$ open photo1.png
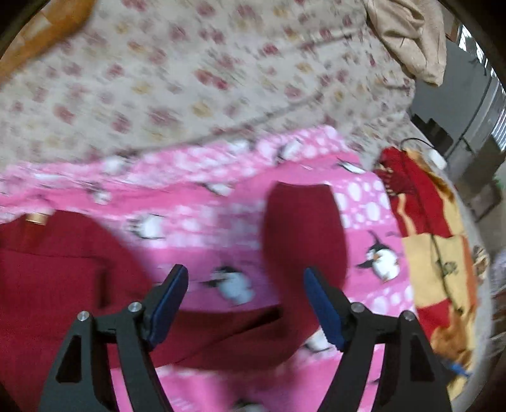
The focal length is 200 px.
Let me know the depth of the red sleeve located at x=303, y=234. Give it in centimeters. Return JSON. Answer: {"result_cm": 19.4}
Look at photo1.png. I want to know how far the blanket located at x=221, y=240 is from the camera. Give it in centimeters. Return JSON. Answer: {"result_cm": 22.4}
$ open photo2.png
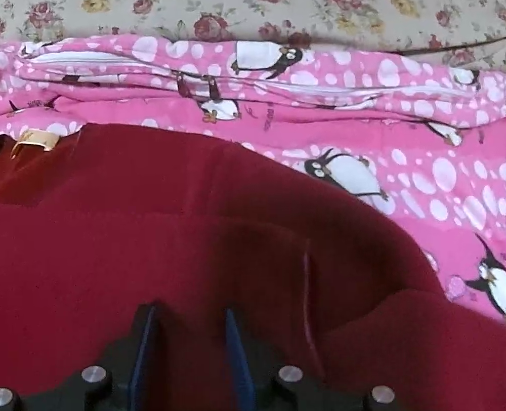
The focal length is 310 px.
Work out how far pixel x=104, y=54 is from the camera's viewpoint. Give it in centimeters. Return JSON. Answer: {"result_cm": 19.3}
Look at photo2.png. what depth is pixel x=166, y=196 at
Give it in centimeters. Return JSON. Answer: {"result_cm": 17.0}
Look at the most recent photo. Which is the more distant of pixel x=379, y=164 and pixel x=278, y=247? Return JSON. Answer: {"result": "pixel x=379, y=164"}
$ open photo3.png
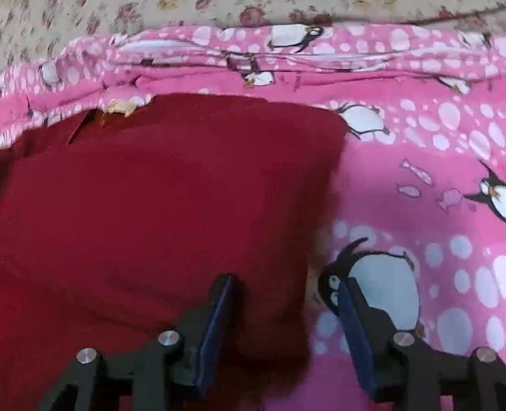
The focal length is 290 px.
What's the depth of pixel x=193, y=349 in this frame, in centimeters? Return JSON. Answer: {"result_cm": 7.4}
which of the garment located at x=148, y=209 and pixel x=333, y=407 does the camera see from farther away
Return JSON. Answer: {"result": "garment located at x=148, y=209"}
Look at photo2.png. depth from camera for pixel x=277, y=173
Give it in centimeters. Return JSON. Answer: {"result_cm": 16.7}
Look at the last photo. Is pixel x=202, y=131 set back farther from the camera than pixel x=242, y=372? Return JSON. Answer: {"result": true}
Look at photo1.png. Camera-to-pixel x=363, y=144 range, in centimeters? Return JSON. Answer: {"result_cm": 28.4}
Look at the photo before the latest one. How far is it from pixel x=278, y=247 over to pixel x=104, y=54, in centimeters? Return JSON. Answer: {"result_cm": 18.5}
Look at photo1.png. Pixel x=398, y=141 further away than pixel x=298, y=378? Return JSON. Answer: {"result": true}
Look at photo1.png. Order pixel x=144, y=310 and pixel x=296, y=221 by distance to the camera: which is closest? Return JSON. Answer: {"result": "pixel x=144, y=310"}
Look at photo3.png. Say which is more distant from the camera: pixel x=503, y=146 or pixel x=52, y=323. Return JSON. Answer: {"result": "pixel x=503, y=146"}
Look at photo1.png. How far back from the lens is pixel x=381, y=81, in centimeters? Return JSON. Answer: {"result_cm": 25.5}
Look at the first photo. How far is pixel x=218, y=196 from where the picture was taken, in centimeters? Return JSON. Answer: {"result_cm": 24.9}
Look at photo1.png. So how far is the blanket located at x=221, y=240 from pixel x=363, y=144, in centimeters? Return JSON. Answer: {"result_cm": 29.5}
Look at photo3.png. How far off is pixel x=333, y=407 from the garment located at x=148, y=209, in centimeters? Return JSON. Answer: {"result_cm": 12.9}
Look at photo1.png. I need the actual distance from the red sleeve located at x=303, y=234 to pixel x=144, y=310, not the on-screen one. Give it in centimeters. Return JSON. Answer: {"result_cm": 16.5}
